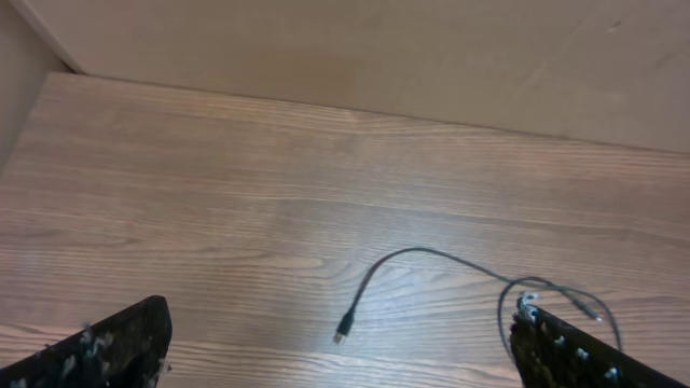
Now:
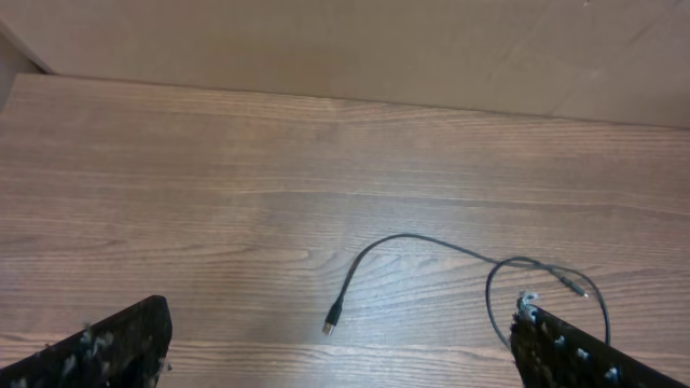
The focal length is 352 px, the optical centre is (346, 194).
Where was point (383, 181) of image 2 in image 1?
[399, 194]
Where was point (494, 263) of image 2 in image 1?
[507, 282]
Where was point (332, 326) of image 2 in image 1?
[343, 336]
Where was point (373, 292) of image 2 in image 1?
[385, 304]
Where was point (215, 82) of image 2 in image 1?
[238, 89]
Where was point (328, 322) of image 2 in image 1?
[339, 332]
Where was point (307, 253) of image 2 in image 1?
[322, 262]
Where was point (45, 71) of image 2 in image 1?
[75, 71]
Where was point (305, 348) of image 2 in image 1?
[315, 357]
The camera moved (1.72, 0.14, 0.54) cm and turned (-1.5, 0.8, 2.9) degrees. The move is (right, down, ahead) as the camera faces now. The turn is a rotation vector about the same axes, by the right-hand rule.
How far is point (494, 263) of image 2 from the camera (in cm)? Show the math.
In image 1: (507, 282)
Lens distortion: small
Without the rotation = (507, 282) rotated by (1.5, -0.8, -2.9) degrees = (504, 264)
Shift in x = 504 − 494 = 10 px
Pixels from centre = 504 − 346 = 158 px
Depth = (focal length × move right − pixels from centre × move ahead) ÷ shift = (352 × 1.72 − 158 × 0.54) ÷ 10 = (605.44 − 85.32) ÷ 10 = 520.12 ÷ 10 = 52.0 cm
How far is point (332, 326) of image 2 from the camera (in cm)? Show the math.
In image 1: (343, 336)
Lens distortion: small
Without the rotation = (343, 336) rotated by (1.5, -0.8, -2.9) degrees = (345, 326)
Shift in x = 345 − 332 = 13 px
Pixels from centre = 345 − 346 = -1 px
Depth = (focal length × move right − pixels from centre × move ahead) ÷ shift = (352 × 1.72 − (-1) × 0.54) ÷ 13 = (605.44 − (-0.54)) ÷ 13 = 605.98 ÷ 13 = 46.6 cm
